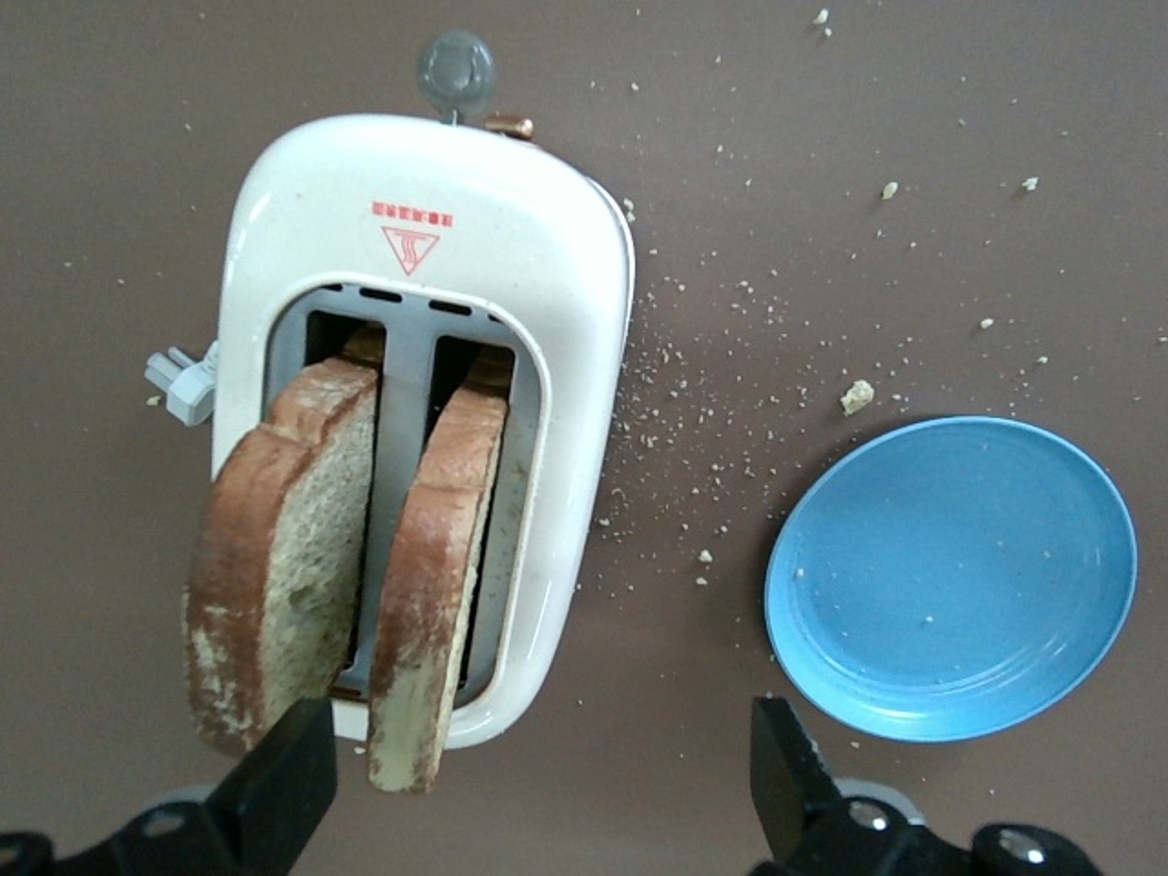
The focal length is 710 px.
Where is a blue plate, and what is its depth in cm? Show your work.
Position in the image: (951, 575)
Opposite edges: (782, 663), (1118, 495)
Size in pixels = √((1118 - 782)² + (663 - 495)²) = 376 px
Real size ≈ 19.6 cm
Depth = focal length · real size / size in pixels = 710 · 19.6 / 376 = 37.0 cm
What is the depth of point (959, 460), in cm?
37.7
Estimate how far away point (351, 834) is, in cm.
48.4
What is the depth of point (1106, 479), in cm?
36.0
